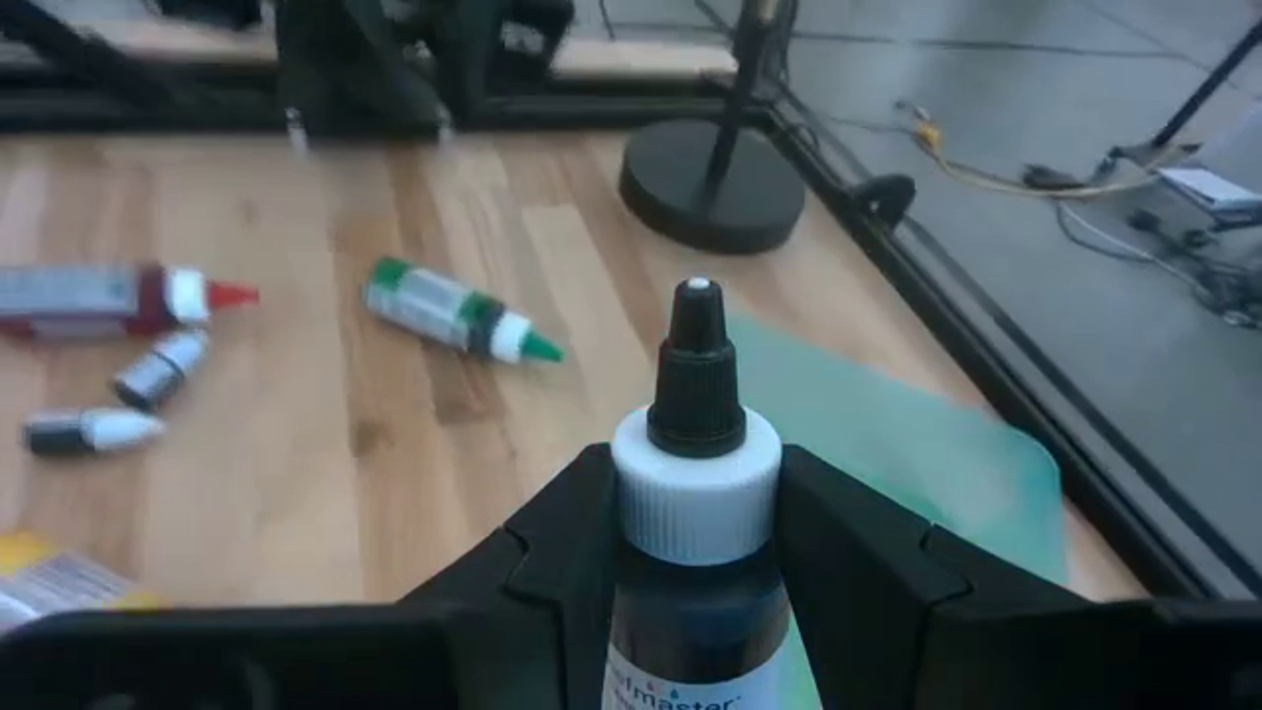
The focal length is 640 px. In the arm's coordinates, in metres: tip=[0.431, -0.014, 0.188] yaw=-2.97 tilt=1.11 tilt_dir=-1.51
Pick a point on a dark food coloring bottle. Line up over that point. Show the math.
Dark food coloring bottle: at (693, 572)
Going straight down, the gripper lands at: (694, 468)
Error right in the picture ≈ -0.002 m
Error up in the picture ≈ -0.020 m
Picture right, in the arm's axes = (cos(yaw), sin(yaw)) = (cos(-2.97), sin(-2.97)) = (-0.985, -0.171)
Picture up, in the arm's axes = (-sin(yaw), cos(yaw)) = (0.171, -0.985)
Move = error right · picture right + error up · picture up = -0.002 · (-0.985, -0.171) + (-0.020) · (0.171, -0.985) = (-0.001, 0.020) m
Target = tip + move = (0.431, -0.014) + (-0.001, 0.020) = (0.430, 0.006) m
Distance to move = √((-0.001)² + 0.020²) = 0.02002 m
Lined up already (within 0.02 m)? 0.02002 ≥ 0.02, so no
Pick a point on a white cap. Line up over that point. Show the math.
White cap: at (695, 474)
Going straight down, the gripper lands at: (694, 468)
Error right in the picture ≈ -0.005 m
Error up in the picture ≈ -0.010 m
Picture right, in the arm's axes = (cos(yaw), sin(yaw)) = (cos(-2.97), sin(-2.97)) = (-0.985, -0.171)
Picture up, in the arm's axes = (-sin(yaw), cos(yaw)) = (0.171, -0.985)
Move = error right · picture right + error up · picture up = -0.005 · (-0.985, -0.171) + (-0.010) · (0.171, -0.985) = (0.003, 0.011) m
Target = tip + move = (0.431, -0.014) + (0.003, 0.011) = (0.434, -0.003) m
Distance to move = √(0.003² + 0.011²) = 0.011 m
Lined up already (within 0.02 m)? 0.011 < 0.02, so yes
